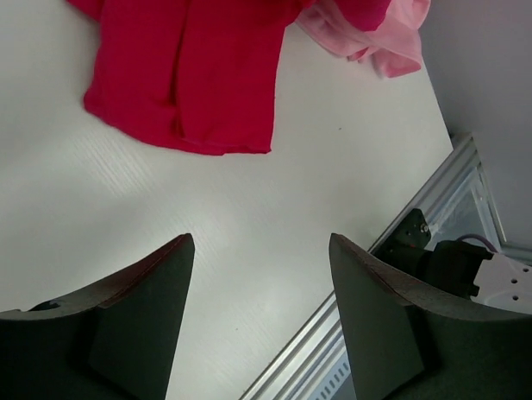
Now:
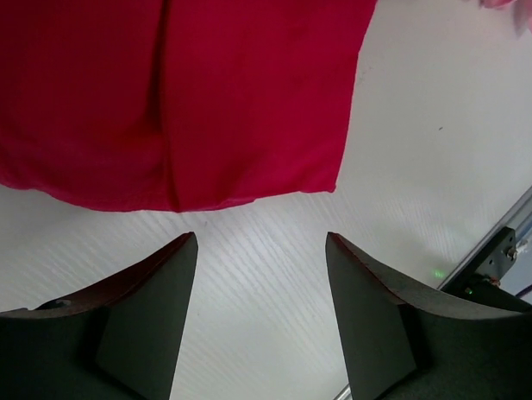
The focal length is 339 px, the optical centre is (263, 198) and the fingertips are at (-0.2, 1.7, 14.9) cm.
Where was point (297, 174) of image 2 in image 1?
[246, 137]
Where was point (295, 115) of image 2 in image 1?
[242, 105]
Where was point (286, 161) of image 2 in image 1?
[239, 128]
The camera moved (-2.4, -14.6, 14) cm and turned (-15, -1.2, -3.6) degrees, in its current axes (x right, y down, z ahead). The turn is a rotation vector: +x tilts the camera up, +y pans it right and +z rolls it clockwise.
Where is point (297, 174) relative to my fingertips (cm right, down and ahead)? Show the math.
Same point in image 1: (246, 137)
Lens distortion: small
With the camera's turn undone = (246, 137) rotated by (15, 1.2, 3.6) degrees = (259, 38)
Disparity in y = 38 - 174 = -136 px
Pixels from centre = 38 - 198 = -160 px
Depth = (focal length · move down - pixels from centre · move ahead) / disparity = (339 · (-14.6) - (-160) · 14) / (-136) = (-4949.4 - (-2240)) / (-136) = -2709.4 / (-136) = 19.9 cm
Right of the camera = (x - centre x) · depth / focal length = (297 - 263) · 19.9 / 339 = 2.0 cm
Down from the camera = (y - centre y) · depth / focal length = (174 - 198) · 19.9 / 339 = -1.4 cm
Offset = (right, down, depth) - fingertips = (2.0, -1.4, 19.9) - (-0.2, 1.7, 14.9) = (2.2, -3.1, 5.0) cm
Between the fingers? no
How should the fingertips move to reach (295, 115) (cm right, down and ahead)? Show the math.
Same point in image 1: (242, 105)
Lens distortion: small
With the camera's turn undone = (242, 105) rotated by (15, 1.2, 3.6) degrees = (257, -1)
Disparity in y = -1 - 115 = -116 px
Pixels from centre = -1 - 198 = -199 px
Depth = (focal length · move down - pixels from centre · move ahead) / disparity = (339 · (-14.6) - (-199) · 14) / (-116) = (-4949.4 - (-2786)) / (-116) = -2163.4 / (-116) = 18.7 cm
Right of the camera = (x - centre x) · depth / focal length = (295 - 263) · 18.7 / 339 = 1.8 cm
Down from the camera = (y - centre y) · depth / focal length = (115 - 198) · 18.7 / 339 = -4.6 cm
Offset = (right, down, depth) - fingertips = (1.8, -4.6, 18.7) - (-0.2, 1.7, 14.9) = (2.0, -6.3, 3.8) cm
Between the fingers? no
